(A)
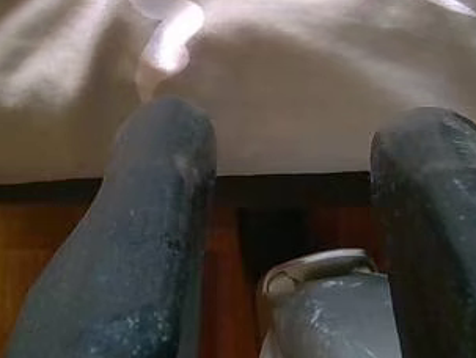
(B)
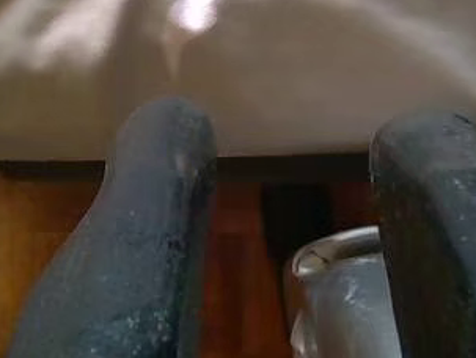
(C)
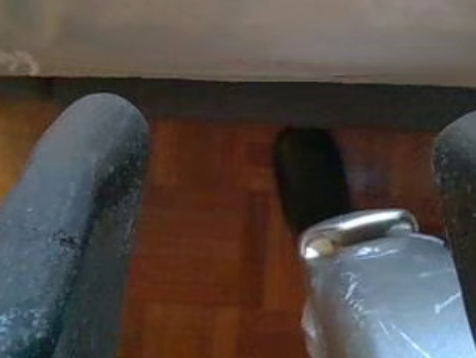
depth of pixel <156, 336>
726 millimeters.

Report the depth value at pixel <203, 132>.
688 millimeters.

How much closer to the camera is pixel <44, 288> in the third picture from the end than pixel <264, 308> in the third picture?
648 millimeters.

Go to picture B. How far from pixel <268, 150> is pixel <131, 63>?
67 millimeters.

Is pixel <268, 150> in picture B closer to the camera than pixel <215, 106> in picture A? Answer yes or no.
No.

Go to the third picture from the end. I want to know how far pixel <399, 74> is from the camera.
209 millimeters.

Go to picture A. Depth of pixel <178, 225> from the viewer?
67 millimeters.

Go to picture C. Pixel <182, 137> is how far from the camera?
692 millimeters.

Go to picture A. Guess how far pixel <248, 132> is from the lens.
223 millimeters.

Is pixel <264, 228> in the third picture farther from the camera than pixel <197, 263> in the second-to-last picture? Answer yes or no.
Yes.

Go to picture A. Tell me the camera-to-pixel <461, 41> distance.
203 millimeters.

